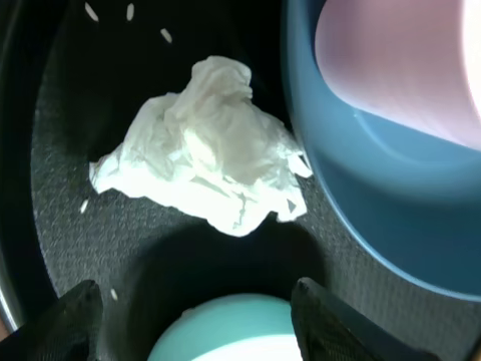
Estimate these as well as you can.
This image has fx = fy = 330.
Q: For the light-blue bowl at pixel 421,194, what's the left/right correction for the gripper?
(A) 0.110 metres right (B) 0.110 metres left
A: (A) 0.110 metres right
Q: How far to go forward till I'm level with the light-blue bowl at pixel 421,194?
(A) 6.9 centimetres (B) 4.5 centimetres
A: (A) 6.9 centimetres
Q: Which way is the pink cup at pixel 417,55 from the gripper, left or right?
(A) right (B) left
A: (A) right
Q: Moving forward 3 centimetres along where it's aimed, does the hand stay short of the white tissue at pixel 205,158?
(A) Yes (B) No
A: (A) Yes
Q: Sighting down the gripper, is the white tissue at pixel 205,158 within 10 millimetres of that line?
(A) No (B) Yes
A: (A) No
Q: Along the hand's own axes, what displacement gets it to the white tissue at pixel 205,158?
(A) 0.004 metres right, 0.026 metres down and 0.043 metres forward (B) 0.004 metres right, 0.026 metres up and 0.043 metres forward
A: (B) 0.004 metres right, 0.026 metres up and 0.043 metres forward
